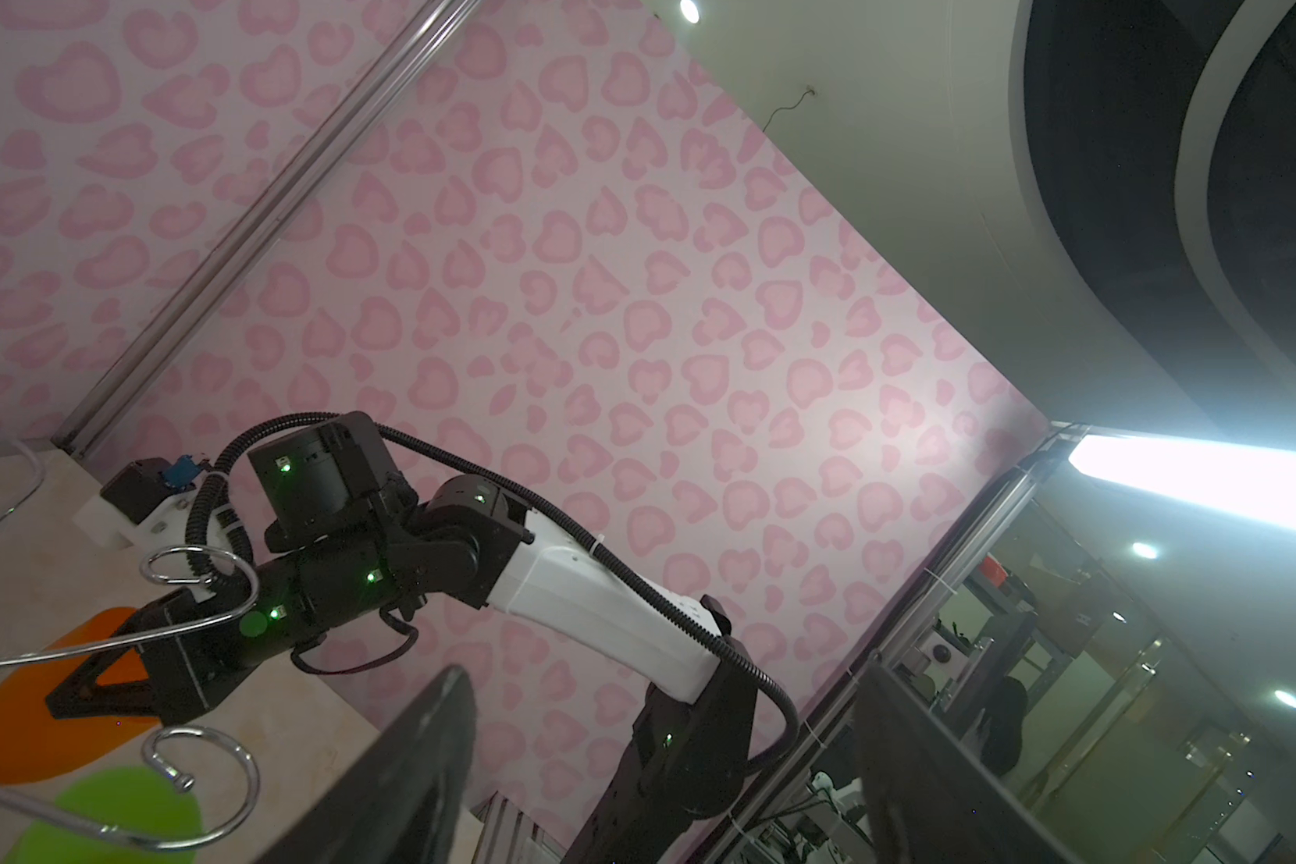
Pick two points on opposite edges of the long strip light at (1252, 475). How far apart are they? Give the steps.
Actual span ≈ 6.9 cm
Endpoints: (1247, 517), (1257, 447)
Span in pixels = √((1257 − 1247)² + (517 − 447)²) = 71 px
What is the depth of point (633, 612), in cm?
38.4
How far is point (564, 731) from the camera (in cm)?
77.6
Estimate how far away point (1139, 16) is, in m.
1.769
